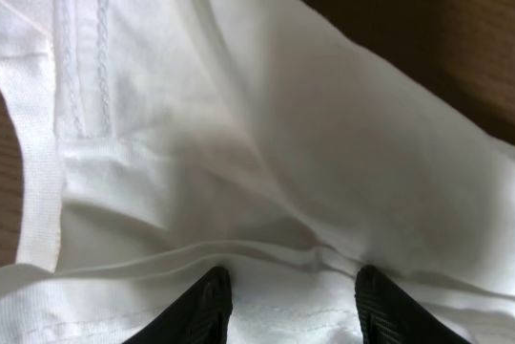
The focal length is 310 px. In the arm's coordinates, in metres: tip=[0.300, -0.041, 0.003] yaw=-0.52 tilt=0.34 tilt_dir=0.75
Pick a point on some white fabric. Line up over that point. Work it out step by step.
White fabric: pixel (236, 146)
Spot straight below the gripper: (289, 270)
Offset right in the image ≈ -0.018 m
Offset up in the image ≈ 0.042 m
Image right, in the arm's axes = (cos(yaw), sin(yaw)) = (cos(-0.52), sin(-0.52)) = (0.868, -0.497)
Image up, in the arm's axes = (-sin(yaw), cos(yaw)) = (0.497, 0.868)
Move = offset right * image right + offset up * image up = -0.018 * (0.868, -0.497) + 0.042 * (0.497, 0.868) = (0.005, 0.045) m
Target = tip + move = (0.300, -0.041) + (0.005, 0.045) = (0.305, 0.004) m
Distance to move = sqrt(0.005^2 + 0.045^2) = 0.045 m
Lined up before the move (within 0.02 m)? 0.045 >= 0.02, so no
